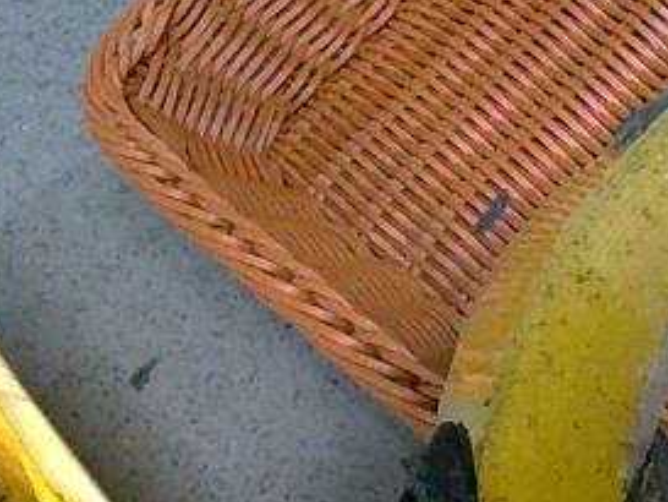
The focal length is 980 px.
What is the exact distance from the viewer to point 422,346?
0.250m

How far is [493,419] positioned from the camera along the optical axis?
90 millimetres

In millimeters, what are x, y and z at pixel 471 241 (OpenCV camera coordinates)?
(43, -3, 304)

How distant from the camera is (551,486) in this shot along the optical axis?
0.089 meters

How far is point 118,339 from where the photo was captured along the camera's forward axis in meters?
0.336

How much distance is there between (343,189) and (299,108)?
0.037 metres

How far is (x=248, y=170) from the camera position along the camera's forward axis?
0.320m

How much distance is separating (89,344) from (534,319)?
26.8 centimetres

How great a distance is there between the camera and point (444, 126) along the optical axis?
32.2cm

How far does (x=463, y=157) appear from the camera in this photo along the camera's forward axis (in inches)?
12.43

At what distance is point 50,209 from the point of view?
36.7 centimetres

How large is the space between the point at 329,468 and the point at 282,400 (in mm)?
28

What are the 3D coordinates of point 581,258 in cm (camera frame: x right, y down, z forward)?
(2.4, 0.1, 9.1)

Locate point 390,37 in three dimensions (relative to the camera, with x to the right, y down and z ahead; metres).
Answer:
(0.020, -0.074, 0.345)

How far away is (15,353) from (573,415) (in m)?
0.286

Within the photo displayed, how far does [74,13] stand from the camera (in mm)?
406

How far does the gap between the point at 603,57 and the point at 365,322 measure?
0.137m

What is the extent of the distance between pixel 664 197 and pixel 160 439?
0.250 m
